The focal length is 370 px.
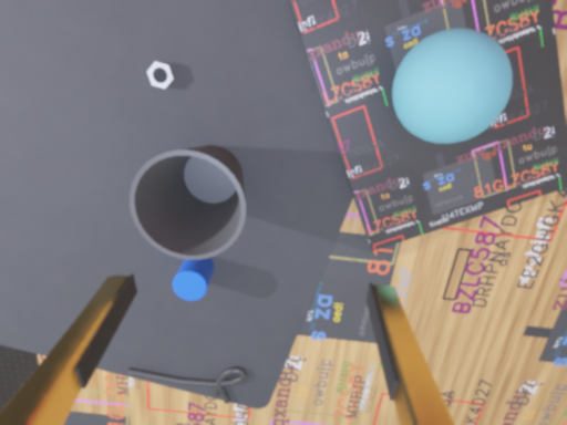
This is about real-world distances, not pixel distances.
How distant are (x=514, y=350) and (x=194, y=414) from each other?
1.059ft

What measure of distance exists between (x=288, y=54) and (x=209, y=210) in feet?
0.421

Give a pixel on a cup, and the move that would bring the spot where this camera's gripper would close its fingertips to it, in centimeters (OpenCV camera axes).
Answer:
[189,201], offset (-6.3, -3.1, 17.5)

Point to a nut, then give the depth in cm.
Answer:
[154,78], 26.3 cm

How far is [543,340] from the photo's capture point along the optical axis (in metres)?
0.345

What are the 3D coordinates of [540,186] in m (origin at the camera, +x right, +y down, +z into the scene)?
(0.197, -0.020, 0.282)

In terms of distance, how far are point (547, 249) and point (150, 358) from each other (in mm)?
372

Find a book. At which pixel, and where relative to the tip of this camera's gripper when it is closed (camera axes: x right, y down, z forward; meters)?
(412, 168), offset (0.107, -0.055, 0.168)

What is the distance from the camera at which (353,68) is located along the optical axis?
0.836ft

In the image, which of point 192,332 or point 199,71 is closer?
point 199,71

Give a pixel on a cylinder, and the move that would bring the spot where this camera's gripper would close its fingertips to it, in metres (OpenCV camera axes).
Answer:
[193, 278], offset (-0.061, 0.029, 0.178)

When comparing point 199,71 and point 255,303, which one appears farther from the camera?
point 255,303

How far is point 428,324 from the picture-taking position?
340 mm

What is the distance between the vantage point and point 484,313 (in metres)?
0.335

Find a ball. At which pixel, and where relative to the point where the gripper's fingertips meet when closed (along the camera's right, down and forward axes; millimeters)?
(452, 85), offset (100, -90, 87)

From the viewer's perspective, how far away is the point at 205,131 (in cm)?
28.1

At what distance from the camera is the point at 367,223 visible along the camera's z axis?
11.59 inches

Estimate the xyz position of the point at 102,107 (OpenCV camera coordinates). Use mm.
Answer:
(-136, -78, 276)

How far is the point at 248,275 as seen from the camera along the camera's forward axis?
1.063ft

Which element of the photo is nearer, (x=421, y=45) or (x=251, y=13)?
(x=421, y=45)

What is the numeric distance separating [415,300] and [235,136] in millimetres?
213

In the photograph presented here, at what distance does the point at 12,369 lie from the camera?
1233 millimetres
